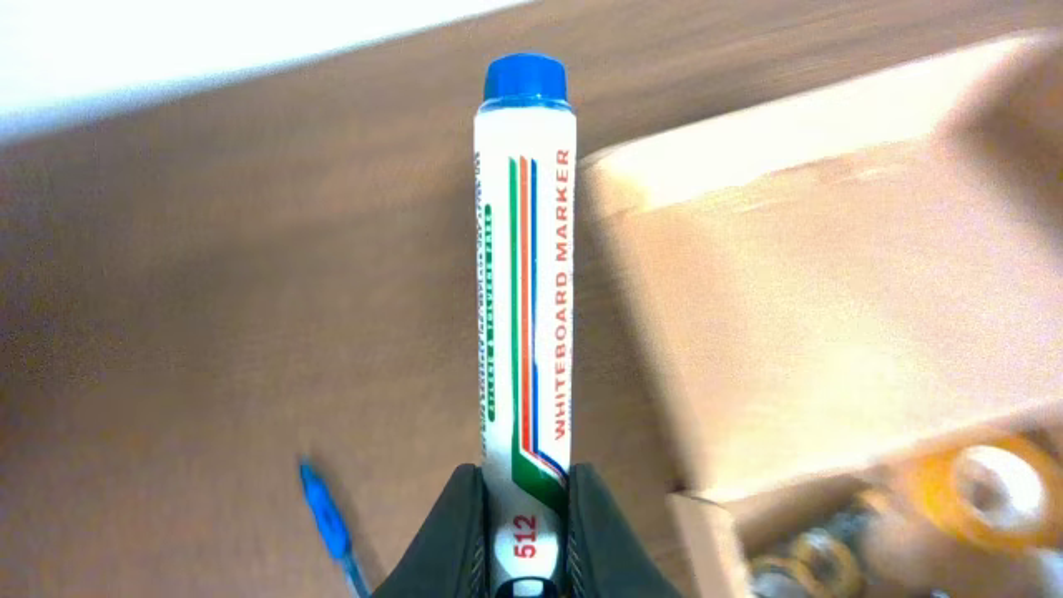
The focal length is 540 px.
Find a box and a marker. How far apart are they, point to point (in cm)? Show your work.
Box: at (827, 225), depth: about 23.5 cm
Marker: at (525, 118), depth: about 7.5 cm
Offset across the image: about 13.1 cm
Depth offset = 23.5 - 7.5 = 16.0 cm
Distance = sqrt(offset across the image^2 + depth offset^2) = sqrt(13.1^2 + 16.0^2) = 20.7 cm
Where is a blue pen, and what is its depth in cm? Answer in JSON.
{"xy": [319, 499], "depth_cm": 29.7}
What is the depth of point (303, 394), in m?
0.327
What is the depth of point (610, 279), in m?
0.324
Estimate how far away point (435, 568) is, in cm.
6.0
